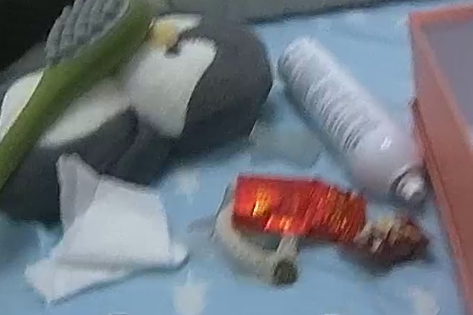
[request] Is the white tube @ [376, 151] more than 30 millimeters in width?
[reply] yes
[request] What distance separates the long green brush @ [94, 37] from the white tube @ [376, 151]? Answer in a sentence.
[reply] The actual distance between the long green brush @ [94, 37] and the white tube @ [376, 151] is close to 262 millimeters.
